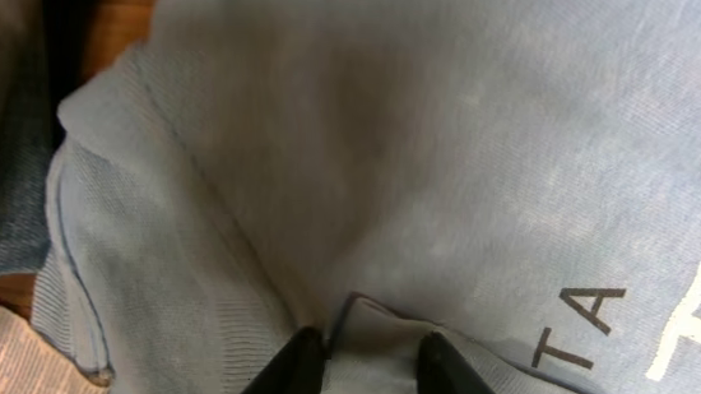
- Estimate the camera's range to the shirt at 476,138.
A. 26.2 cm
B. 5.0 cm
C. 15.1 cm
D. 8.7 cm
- D.
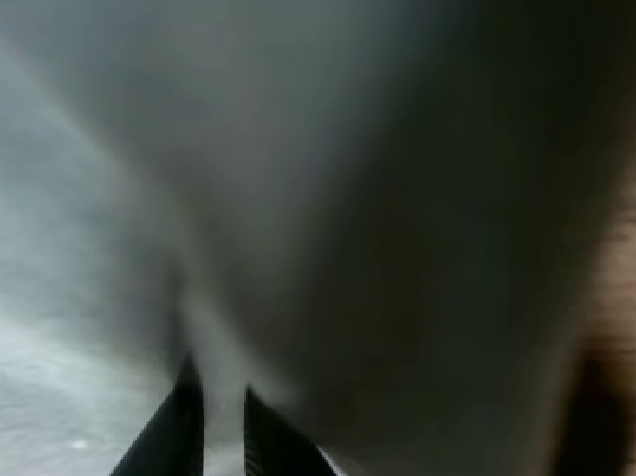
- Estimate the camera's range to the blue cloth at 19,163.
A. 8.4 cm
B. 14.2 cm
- A.
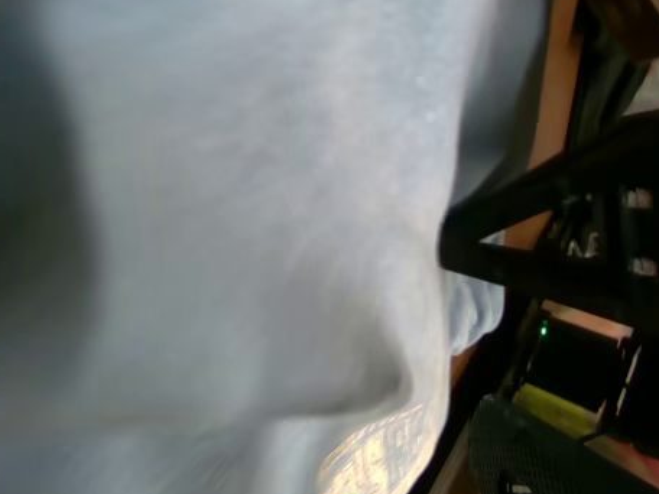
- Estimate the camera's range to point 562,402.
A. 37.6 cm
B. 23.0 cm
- A.
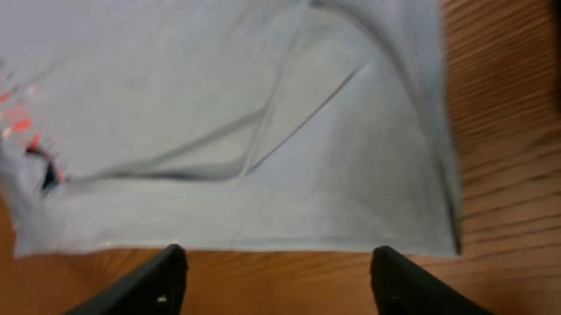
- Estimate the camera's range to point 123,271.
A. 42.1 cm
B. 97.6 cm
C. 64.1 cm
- A.
